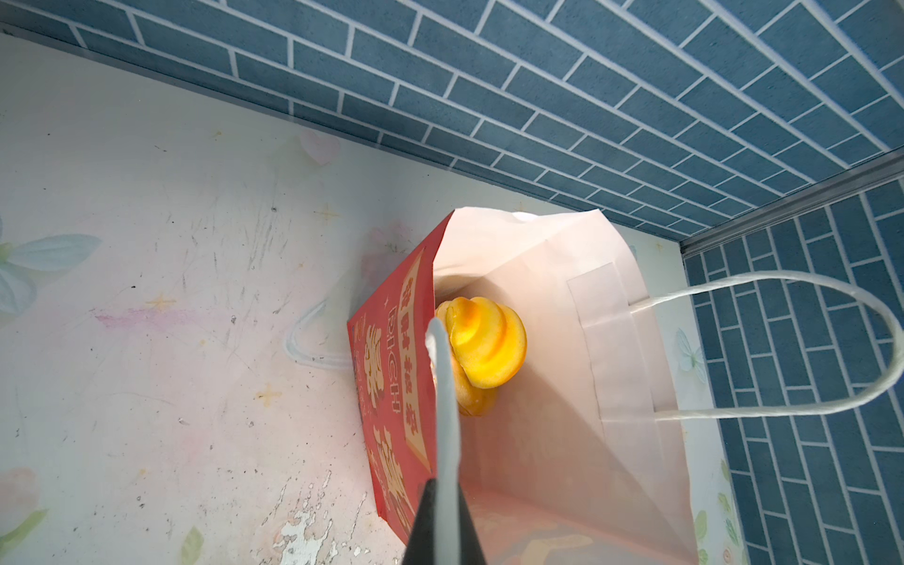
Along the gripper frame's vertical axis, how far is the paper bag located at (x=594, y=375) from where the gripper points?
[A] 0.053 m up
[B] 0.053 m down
[B] 0.053 m down

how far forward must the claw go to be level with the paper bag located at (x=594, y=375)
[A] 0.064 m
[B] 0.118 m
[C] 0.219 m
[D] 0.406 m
[B] 0.118 m

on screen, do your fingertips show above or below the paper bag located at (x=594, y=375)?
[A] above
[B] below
[B] below

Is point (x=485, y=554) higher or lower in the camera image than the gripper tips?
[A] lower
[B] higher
[A] lower

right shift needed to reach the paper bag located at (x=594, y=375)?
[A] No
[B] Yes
[B] Yes

